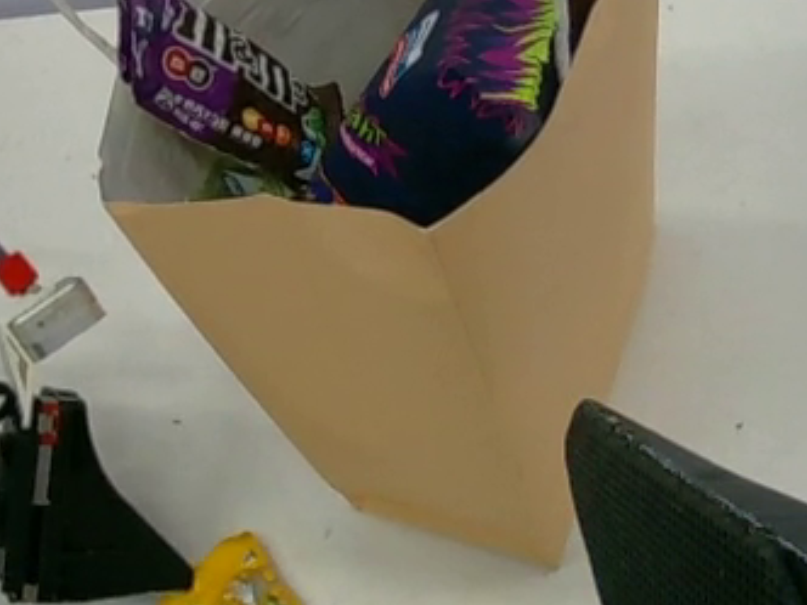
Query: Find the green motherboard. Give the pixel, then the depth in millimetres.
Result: Not found.
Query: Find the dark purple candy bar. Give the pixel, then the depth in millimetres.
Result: x=212, y=69, 346 mm
